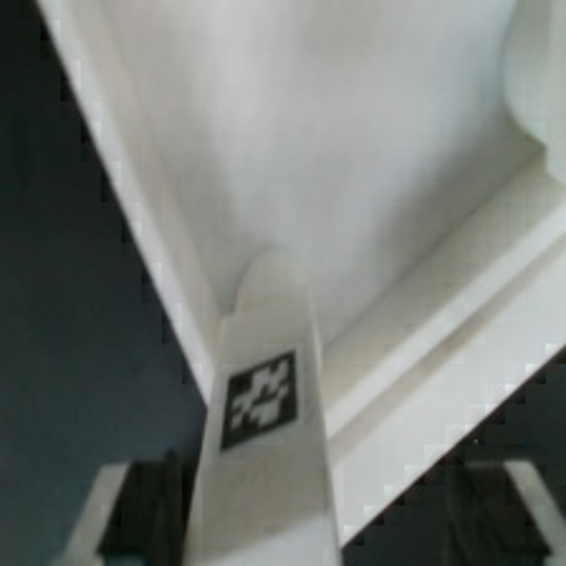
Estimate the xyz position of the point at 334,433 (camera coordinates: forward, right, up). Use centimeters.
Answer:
(15.3, 1.8, -3.3)

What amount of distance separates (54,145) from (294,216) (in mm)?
91

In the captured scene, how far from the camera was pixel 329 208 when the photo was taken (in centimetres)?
15.6

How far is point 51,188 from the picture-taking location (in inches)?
6.05

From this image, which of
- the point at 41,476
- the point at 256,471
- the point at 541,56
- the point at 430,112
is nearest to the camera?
the point at 256,471

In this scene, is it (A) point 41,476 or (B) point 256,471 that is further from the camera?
(A) point 41,476

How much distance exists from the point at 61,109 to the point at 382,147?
11.9 cm

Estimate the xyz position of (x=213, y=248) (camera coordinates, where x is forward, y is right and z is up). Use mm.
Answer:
(158, -29, 7)

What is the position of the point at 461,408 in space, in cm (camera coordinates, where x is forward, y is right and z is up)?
(14.4, 6.3, -2.6)

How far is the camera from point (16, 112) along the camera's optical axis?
0.147m

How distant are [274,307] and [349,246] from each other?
0.139ft

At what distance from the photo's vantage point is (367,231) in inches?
6.22

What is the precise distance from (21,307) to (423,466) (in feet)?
0.535

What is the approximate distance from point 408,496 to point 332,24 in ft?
0.410

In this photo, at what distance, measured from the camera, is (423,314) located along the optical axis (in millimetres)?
142

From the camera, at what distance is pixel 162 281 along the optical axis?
0.133 meters

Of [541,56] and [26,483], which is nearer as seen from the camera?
[541,56]

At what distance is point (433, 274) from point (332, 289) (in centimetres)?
3.9

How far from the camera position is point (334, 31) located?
0.142 metres

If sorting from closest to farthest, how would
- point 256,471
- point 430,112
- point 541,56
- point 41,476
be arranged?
point 256,471, point 541,56, point 430,112, point 41,476

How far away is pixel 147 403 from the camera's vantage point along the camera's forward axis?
175mm

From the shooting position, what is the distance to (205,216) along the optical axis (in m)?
0.155

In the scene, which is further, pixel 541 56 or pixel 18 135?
pixel 18 135
